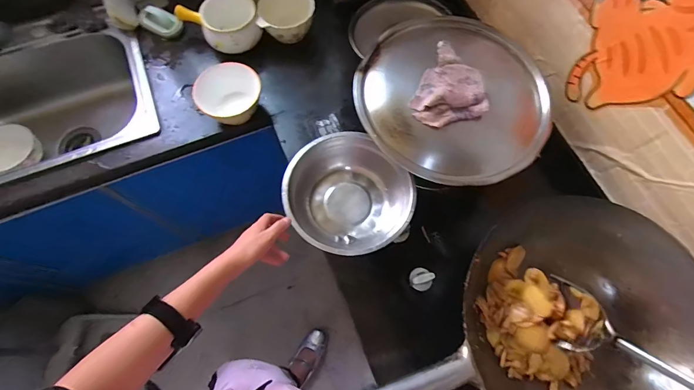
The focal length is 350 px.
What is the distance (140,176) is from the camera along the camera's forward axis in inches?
32.53

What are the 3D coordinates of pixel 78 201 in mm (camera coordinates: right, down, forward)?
(-613, 14, 796)

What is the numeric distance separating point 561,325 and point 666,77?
0.376 meters

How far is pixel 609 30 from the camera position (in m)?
0.540

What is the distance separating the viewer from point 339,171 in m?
0.677

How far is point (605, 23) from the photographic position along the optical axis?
0.539 meters

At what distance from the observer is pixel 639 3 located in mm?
487

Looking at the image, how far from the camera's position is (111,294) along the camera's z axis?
3.918 ft

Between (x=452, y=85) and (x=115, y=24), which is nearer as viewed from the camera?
(x=452, y=85)

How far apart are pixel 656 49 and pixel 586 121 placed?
16.3 cm

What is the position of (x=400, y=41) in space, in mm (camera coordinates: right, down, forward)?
(96, -273, 622)

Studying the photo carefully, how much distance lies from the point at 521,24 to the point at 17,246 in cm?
125.7

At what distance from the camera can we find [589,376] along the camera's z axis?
0.546m

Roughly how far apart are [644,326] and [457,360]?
1.083 ft

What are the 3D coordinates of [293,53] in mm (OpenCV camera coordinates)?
(-136, -358, 882)

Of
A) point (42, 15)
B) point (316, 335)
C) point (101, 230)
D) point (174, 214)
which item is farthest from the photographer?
point (316, 335)

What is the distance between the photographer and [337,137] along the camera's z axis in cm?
65.9

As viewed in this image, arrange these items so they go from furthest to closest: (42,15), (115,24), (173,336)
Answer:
(115,24) > (42,15) > (173,336)

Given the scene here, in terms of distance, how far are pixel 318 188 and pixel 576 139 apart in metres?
0.507

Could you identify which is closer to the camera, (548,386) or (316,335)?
(548,386)

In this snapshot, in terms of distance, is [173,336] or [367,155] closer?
[173,336]

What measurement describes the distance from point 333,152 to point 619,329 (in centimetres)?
56.0

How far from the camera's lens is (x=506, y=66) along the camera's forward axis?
0.617m
